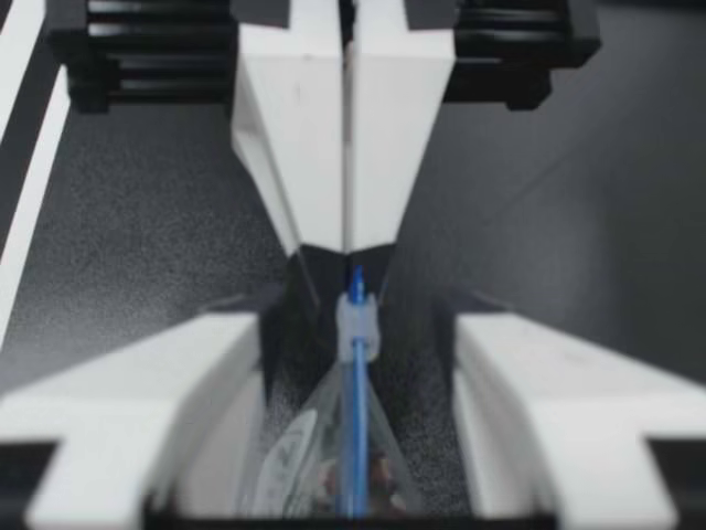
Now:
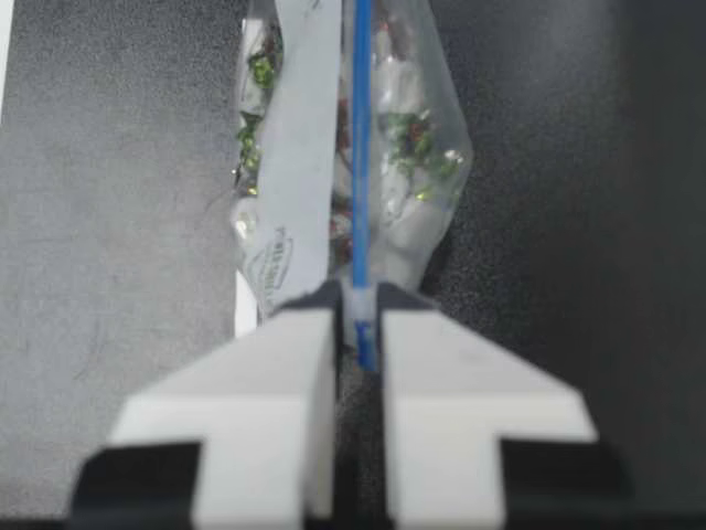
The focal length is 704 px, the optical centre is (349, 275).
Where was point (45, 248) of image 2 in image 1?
out of view
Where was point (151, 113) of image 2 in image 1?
out of view
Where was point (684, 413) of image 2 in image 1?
out of view
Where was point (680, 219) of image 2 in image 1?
out of view
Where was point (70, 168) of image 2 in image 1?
out of view
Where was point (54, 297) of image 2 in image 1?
out of view
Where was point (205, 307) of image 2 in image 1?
out of view
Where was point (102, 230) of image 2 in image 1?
out of view
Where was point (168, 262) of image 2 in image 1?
out of view
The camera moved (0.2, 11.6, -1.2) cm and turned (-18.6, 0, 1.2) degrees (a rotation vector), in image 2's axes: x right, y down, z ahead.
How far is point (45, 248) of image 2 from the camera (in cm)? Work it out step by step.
In image 1: out of view, so can't triangulate
Depth by eye ≈ 27.9 cm
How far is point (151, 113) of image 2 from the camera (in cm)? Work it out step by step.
In image 1: out of view, so can't triangulate
Depth by eye ≈ 29.2 cm
